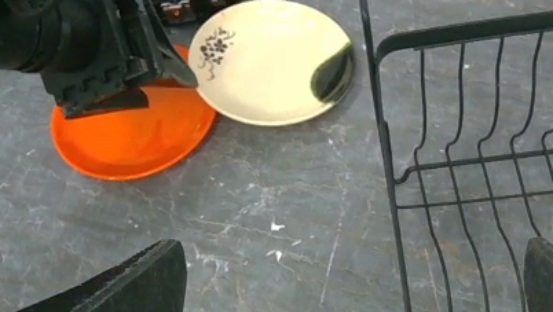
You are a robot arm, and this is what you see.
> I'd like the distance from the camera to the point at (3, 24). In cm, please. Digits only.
38
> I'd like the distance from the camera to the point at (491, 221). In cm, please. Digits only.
46
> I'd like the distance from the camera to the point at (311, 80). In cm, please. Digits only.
56
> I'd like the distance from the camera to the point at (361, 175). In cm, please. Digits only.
50
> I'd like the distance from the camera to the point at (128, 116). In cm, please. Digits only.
57
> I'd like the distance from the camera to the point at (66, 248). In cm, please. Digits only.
51
